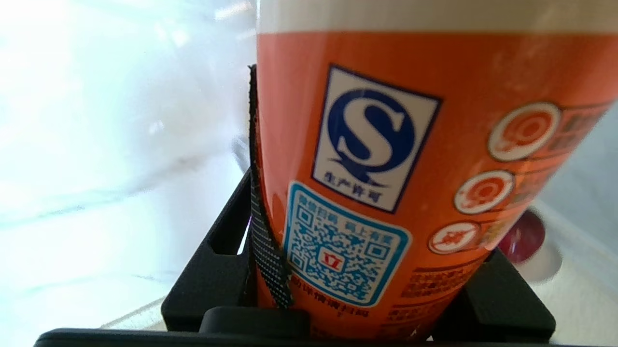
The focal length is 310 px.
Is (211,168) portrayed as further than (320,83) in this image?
Yes

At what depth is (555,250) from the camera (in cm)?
47.9

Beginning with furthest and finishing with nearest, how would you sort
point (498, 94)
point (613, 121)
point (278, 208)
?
point (613, 121), point (278, 208), point (498, 94)

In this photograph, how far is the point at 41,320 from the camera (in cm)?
49.2

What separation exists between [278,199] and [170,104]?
1.195ft

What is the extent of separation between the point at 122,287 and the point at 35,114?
30.3cm

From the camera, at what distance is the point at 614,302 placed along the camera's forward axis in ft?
1.366

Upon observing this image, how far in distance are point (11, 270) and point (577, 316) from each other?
2.553 feet

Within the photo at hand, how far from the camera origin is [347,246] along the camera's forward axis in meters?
0.060

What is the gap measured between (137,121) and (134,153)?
0.046m

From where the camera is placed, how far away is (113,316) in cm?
53.7

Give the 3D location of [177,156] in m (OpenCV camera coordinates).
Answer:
(-0.177, -0.029, 0.420)

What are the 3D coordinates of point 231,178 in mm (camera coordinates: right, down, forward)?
(-116, 0, 466)

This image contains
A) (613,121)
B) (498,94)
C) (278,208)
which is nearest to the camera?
(498,94)

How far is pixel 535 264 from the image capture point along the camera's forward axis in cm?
47.8

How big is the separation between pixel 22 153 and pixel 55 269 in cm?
19.2

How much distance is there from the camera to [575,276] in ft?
1.481

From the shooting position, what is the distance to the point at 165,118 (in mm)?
386

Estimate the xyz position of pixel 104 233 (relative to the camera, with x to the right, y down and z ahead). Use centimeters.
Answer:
(-29.5, 8.0, 44.7)

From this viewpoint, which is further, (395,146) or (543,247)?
(543,247)

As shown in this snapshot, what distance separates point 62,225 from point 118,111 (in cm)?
19.1

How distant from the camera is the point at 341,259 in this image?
0.063 meters

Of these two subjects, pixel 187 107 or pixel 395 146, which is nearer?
pixel 395 146
